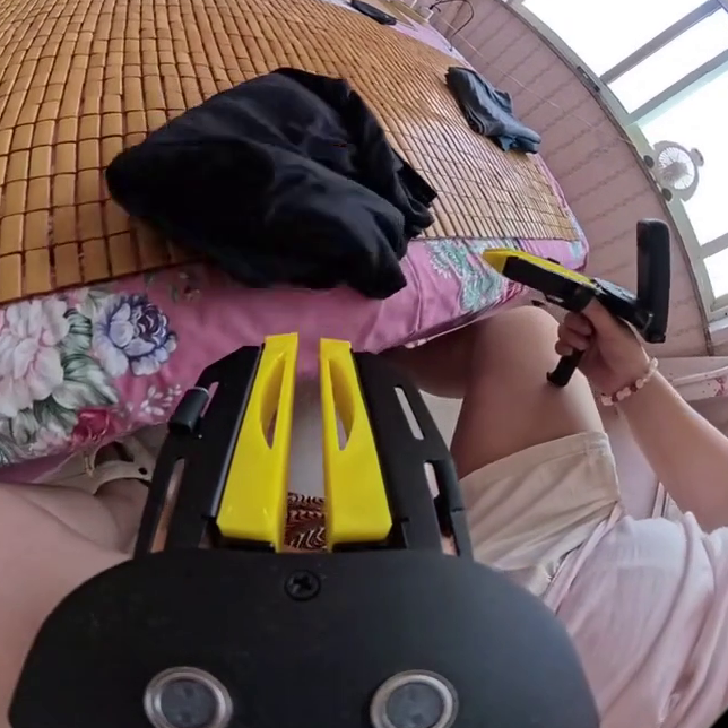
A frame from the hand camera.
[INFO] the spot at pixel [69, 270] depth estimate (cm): 16.5
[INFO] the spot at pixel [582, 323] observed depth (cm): 30.8
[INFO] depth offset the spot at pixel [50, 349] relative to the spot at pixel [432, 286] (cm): -24.8
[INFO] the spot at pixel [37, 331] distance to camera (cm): 14.8
